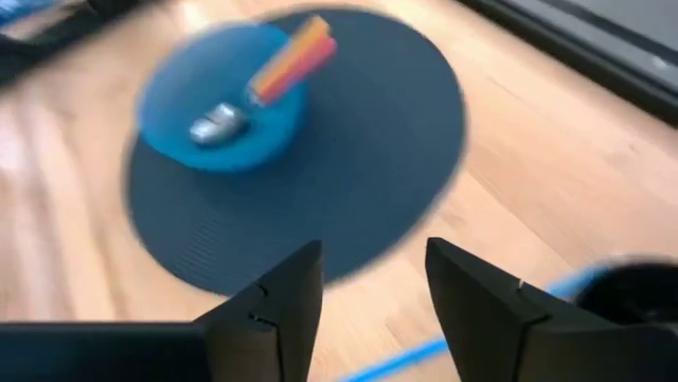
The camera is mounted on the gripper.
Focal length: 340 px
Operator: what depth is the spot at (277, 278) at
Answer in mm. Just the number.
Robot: 75
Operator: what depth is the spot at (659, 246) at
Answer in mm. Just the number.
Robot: 254
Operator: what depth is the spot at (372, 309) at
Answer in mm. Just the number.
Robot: 276
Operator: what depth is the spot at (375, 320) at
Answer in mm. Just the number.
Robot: 271
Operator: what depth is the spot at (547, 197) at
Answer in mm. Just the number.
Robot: 289
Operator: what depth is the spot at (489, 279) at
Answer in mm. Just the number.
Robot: 74
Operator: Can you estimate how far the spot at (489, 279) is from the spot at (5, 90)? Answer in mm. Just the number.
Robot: 749
